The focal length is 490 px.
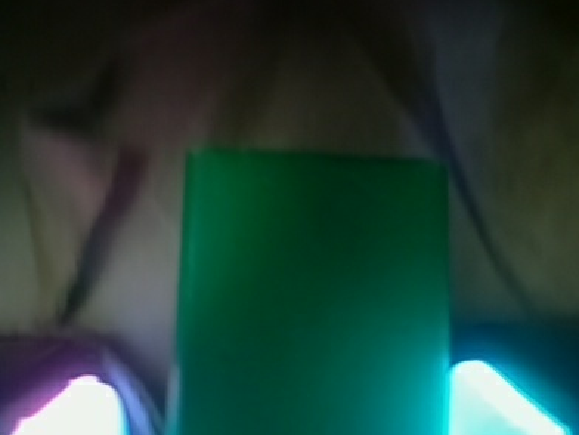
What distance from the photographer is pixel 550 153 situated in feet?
0.244

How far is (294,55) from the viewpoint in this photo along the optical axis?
71mm

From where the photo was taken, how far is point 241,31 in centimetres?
7.0

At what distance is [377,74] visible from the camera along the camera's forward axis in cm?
7.3

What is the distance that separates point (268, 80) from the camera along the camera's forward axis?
0.229ft

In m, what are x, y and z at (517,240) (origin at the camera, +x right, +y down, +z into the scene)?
(0.034, 0.003, 0.074)

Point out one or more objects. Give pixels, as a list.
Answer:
- small flat bright green block (313, 344)

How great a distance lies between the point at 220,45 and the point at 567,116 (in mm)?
54

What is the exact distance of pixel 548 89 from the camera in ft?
0.245

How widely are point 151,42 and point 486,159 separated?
0.052 meters

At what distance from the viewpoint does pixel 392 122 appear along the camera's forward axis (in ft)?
0.239

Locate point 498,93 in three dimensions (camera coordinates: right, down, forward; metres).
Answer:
(0.032, -0.019, 0.074)

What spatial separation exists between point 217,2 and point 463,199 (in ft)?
0.152

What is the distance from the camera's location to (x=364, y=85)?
73 millimetres

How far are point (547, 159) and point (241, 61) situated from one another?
0.158 feet
